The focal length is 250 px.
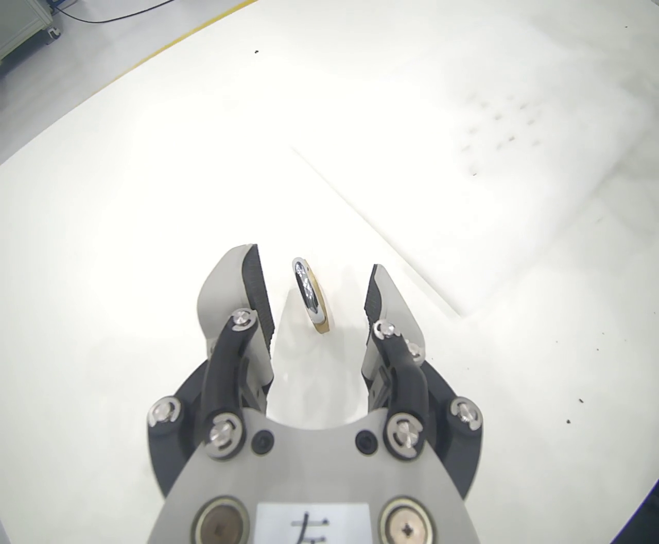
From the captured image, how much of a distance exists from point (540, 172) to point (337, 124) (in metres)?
0.17

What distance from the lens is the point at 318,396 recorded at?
0.535 ft

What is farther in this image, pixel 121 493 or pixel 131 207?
pixel 131 207

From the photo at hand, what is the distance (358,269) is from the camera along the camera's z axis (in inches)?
7.15

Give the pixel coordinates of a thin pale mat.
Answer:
(494, 197)

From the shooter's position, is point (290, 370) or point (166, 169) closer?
point (290, 370)

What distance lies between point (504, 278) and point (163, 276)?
25.7 cm

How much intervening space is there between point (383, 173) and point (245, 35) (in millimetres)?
233

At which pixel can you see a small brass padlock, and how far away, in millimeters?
(311, 294), 127 millimeters

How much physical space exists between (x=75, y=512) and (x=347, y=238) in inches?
11.18

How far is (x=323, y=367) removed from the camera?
167 mm

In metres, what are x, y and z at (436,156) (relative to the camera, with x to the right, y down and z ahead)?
(0.097, -0.096, 0.201)

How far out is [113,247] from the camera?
198 millimetres

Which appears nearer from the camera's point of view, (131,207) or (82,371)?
(82,371)

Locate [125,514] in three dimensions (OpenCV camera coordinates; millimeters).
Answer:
(-134, 166, 150)

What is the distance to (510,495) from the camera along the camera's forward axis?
0.467 ft

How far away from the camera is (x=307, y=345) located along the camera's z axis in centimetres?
17.1

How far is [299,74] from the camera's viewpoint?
0.769 feet

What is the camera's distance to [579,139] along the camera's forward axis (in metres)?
0.20
